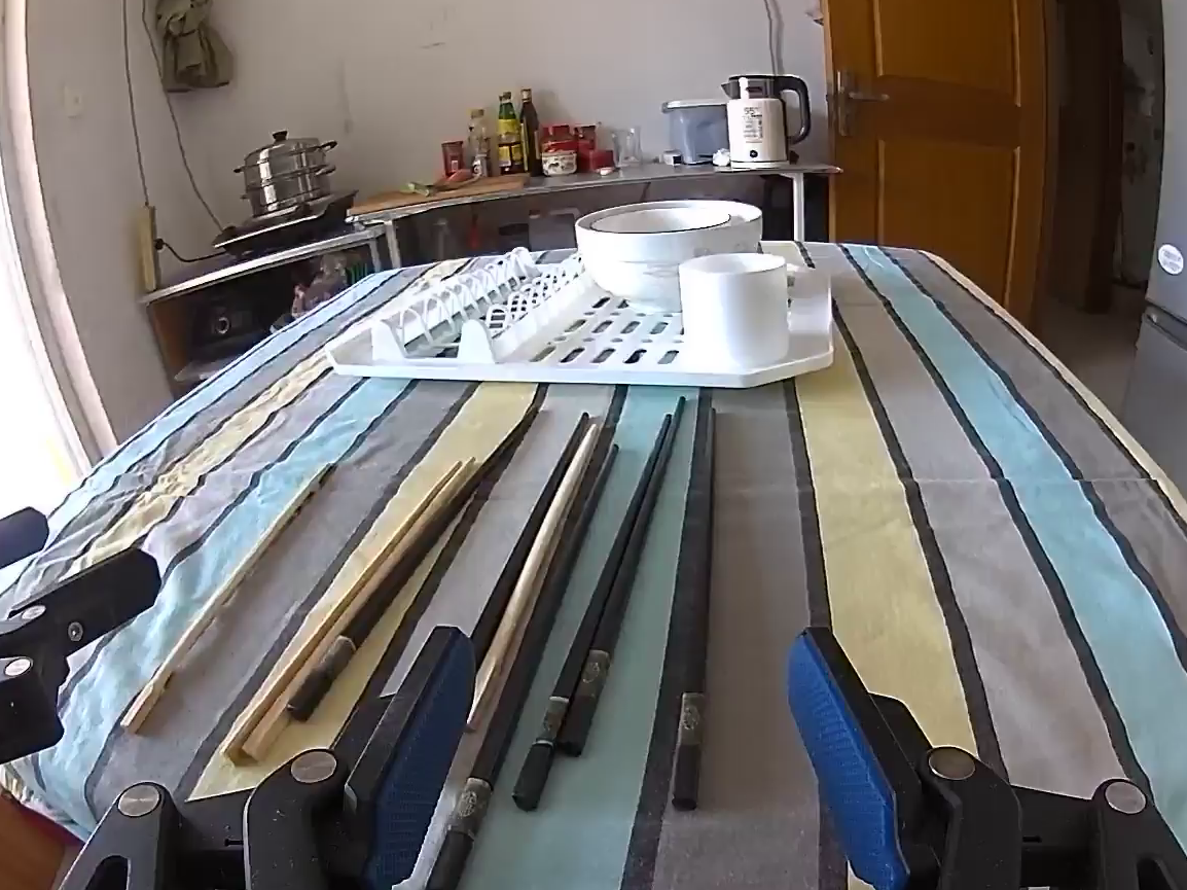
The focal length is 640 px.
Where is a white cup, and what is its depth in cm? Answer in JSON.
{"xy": [735, 298], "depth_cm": 35.9}
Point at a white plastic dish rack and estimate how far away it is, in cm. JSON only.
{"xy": [438, 335], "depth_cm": 49.2}
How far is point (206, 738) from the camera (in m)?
0.181
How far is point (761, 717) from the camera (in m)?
0.186
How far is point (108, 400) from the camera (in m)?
1.182
